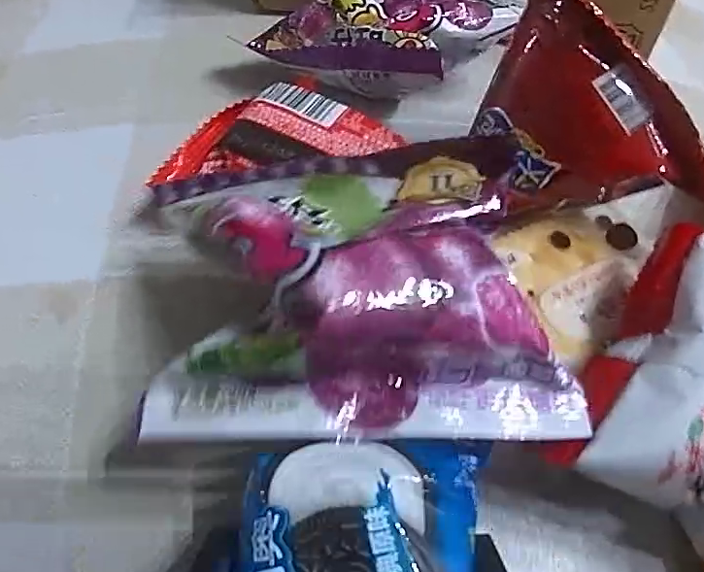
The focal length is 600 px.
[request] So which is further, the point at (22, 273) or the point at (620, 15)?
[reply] the point at (620, 15)
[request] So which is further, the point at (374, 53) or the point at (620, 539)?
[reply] the point at (374, 53)
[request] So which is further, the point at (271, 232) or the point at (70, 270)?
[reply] the point at (70, 270)
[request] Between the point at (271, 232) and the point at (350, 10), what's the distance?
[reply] roughly 13.1 cm
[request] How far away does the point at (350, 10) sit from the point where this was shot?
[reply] roughly 22.6 cm
